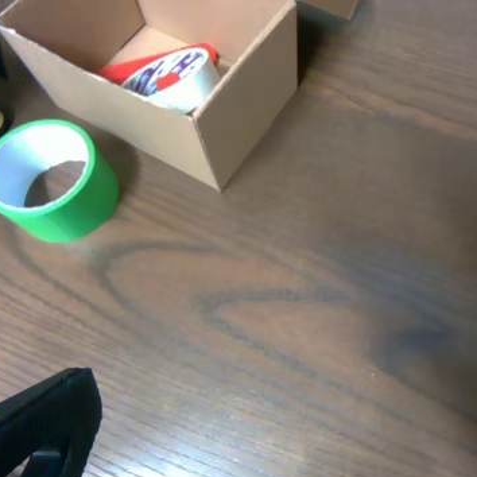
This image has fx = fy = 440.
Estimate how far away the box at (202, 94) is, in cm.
40.0
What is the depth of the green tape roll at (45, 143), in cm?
33.6
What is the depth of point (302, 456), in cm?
29.8
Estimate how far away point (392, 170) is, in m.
0.388
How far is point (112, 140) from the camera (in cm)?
40.3
